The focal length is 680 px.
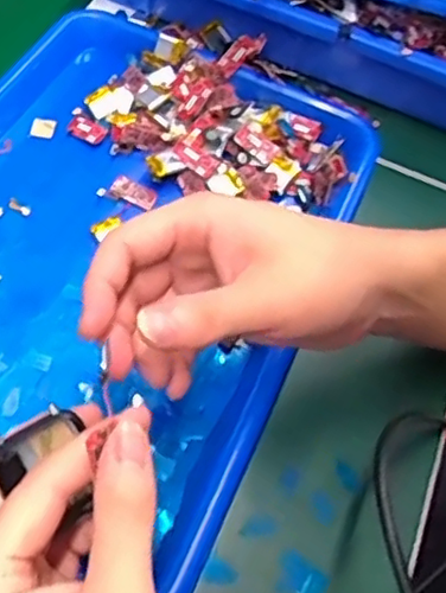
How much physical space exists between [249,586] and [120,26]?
35.7 centimetres

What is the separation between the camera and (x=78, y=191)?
0.433 meters

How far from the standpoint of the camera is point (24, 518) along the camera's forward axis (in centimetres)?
24.4

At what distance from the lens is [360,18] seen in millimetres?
461

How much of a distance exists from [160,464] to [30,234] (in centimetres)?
15.4

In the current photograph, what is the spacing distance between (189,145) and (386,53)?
0.145 m

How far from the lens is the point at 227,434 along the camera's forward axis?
384 mm

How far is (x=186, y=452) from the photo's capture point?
0.377 m

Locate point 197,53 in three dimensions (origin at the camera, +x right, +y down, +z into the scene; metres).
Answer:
(-0.017, -0.172, 0.467)

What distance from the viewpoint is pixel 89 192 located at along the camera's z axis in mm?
432

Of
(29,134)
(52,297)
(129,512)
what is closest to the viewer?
(129,512)

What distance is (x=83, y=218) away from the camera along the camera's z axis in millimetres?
426

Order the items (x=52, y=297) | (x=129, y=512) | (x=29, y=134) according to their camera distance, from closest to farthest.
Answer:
(x=129, y=512) < (x=52, y=297) < (x=29, y=134)

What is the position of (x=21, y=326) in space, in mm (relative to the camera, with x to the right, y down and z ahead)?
(-114, 17, 391)

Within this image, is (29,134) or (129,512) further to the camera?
(29,134)

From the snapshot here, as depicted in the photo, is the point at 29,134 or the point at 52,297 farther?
the point at 29,134

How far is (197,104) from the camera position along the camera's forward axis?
1.452 feet

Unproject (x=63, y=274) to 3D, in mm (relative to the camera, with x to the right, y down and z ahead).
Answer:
(-95, -13, 408)

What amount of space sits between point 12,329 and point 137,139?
14.9 centimetres

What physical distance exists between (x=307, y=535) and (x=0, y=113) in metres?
0.319

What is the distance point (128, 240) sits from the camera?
29.3 cm

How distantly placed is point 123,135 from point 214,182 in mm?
68
